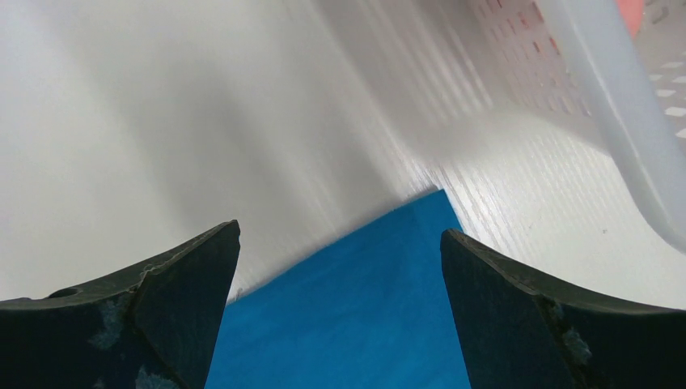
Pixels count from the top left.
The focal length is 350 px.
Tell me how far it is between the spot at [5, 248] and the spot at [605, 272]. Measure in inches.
13 inches
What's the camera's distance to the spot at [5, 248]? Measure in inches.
7 inches
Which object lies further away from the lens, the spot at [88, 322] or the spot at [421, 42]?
the spot at [421, 42]
